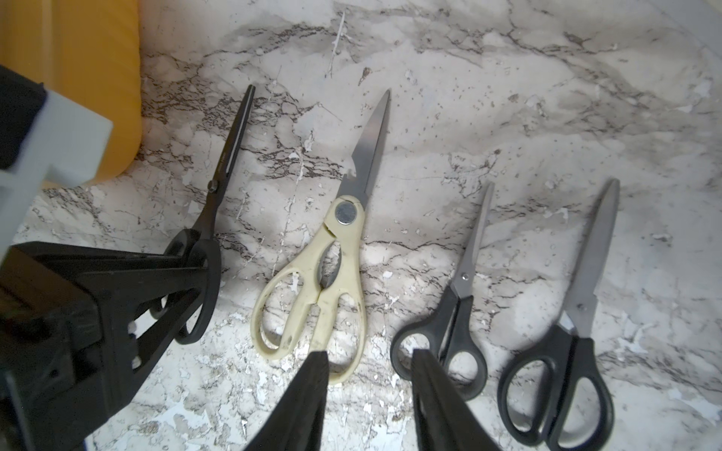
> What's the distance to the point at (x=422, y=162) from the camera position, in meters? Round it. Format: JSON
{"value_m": 0.18}
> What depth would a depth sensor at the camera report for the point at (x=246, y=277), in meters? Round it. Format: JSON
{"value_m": 0.19}
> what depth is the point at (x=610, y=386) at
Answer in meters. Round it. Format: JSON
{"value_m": 0.17}
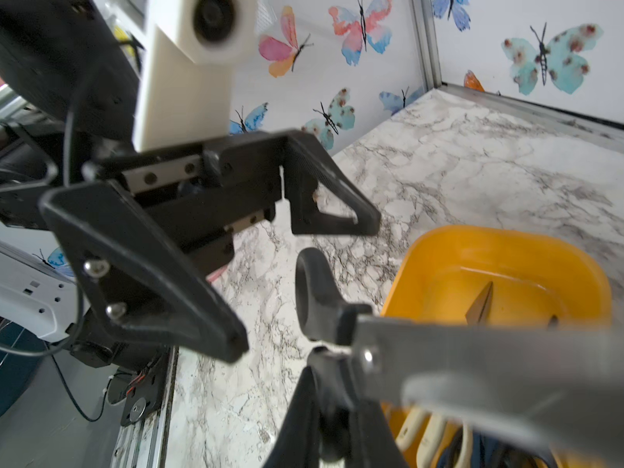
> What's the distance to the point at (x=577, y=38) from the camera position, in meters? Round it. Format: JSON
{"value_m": 0.34}
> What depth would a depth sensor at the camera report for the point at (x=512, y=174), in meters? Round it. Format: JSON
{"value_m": 0.37}
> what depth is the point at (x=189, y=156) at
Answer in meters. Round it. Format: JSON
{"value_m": 0.13}
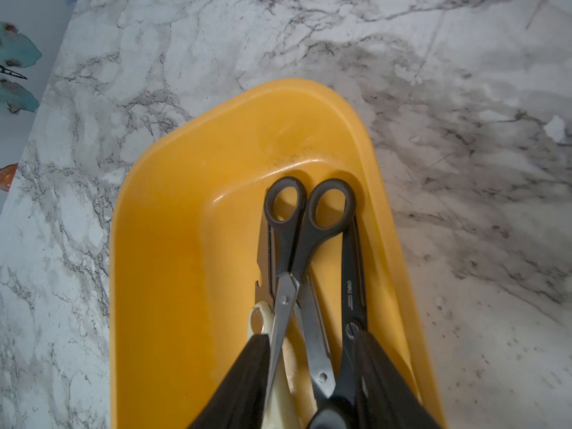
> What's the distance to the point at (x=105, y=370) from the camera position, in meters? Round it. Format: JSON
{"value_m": 0.25}
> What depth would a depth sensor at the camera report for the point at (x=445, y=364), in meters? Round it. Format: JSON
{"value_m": 0.12}
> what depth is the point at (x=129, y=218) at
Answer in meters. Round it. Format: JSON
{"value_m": 0.16}
